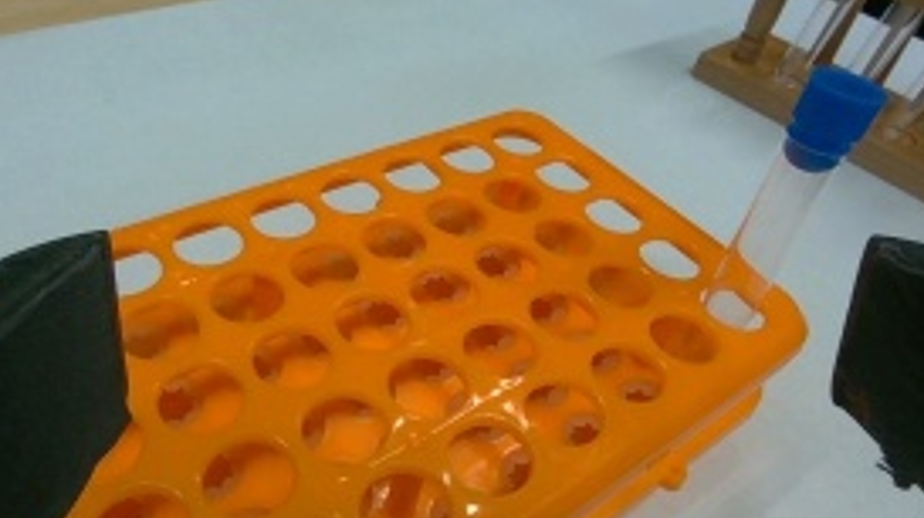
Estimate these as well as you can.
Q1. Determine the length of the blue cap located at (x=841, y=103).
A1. 2.2 centimeters.

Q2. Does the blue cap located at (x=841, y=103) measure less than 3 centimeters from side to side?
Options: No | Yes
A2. Yes

